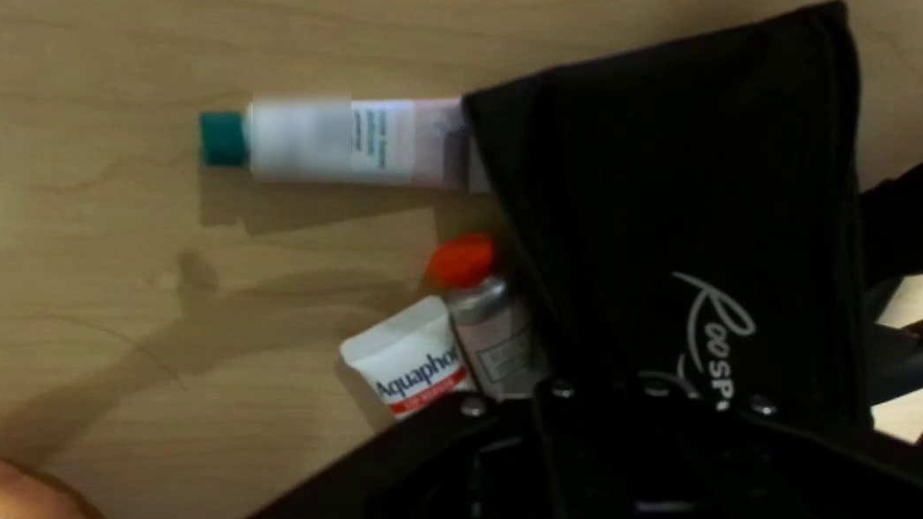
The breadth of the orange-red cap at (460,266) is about 0.017 metres.
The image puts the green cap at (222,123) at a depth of 0.131 metres.
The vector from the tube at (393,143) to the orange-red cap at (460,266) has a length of 0.036 metres.
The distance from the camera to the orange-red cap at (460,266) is 0.165 metres.
